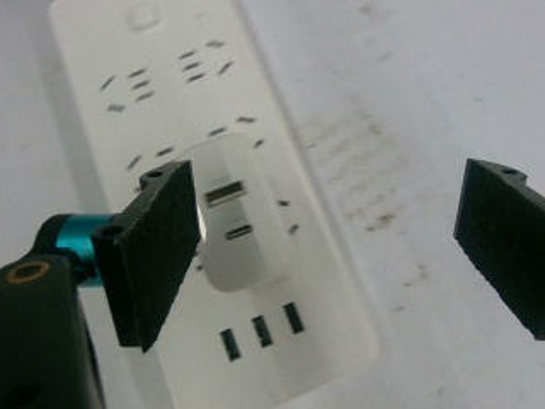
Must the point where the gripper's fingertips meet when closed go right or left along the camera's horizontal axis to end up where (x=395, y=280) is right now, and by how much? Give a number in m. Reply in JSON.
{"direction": "right", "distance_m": 0.046}

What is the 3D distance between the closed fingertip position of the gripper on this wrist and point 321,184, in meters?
0.085

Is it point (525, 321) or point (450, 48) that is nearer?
point (525, 321)

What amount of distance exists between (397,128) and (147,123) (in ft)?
0.421

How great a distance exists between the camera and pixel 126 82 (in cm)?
17.9

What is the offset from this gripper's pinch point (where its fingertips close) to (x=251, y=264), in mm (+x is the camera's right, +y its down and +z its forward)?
(-25, 19, 47)

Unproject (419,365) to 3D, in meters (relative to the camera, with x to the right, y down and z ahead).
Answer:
(0.071, 0.078, 0.174)

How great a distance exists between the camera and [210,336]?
0.154 m

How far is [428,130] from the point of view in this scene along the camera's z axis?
0.197 metres

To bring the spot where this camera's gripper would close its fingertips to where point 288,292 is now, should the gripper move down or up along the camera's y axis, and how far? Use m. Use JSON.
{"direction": "down", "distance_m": 0.030}

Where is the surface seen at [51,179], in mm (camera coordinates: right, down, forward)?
(-116, -13, 203)

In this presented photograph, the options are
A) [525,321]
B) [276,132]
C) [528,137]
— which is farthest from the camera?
[528,137]

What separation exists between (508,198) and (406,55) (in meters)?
0.150

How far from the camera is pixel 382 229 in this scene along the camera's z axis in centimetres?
18.8

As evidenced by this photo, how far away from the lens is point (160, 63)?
180 millimetres

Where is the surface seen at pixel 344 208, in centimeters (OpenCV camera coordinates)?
(3.8, 0.2, 19.1)

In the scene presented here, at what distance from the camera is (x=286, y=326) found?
0.153 metres

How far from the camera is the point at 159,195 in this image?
0.089 meters

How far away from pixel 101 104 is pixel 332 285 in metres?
0.135

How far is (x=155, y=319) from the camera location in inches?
3.27

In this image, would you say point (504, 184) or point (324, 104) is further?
point (324, 104)

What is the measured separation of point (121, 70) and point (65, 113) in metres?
0.053

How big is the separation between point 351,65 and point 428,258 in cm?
11.4

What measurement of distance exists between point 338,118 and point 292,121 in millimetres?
25

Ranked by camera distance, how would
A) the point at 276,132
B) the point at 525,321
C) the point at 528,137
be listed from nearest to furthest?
1. the point at 525,321
2. the point at 276,132
3. the point at 528,137

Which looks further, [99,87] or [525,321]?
[99,87]

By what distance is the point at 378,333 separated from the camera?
0.178 m
